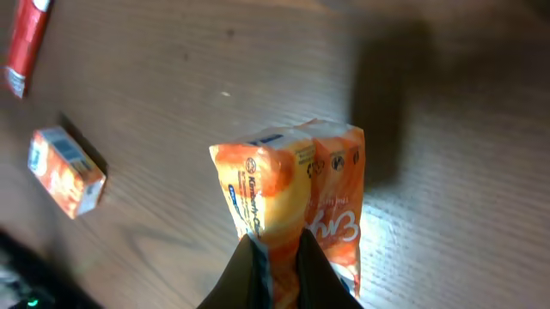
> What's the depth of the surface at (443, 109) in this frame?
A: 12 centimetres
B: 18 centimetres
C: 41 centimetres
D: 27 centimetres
A: 12 centimetres
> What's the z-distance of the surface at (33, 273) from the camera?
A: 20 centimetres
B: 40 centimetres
B: 40 centimetres
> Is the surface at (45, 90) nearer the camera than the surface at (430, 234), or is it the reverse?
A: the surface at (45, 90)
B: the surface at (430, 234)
B: the surface at (430, 234)
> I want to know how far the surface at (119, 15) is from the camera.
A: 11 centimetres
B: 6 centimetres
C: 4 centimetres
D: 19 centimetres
D: 19 centimetres
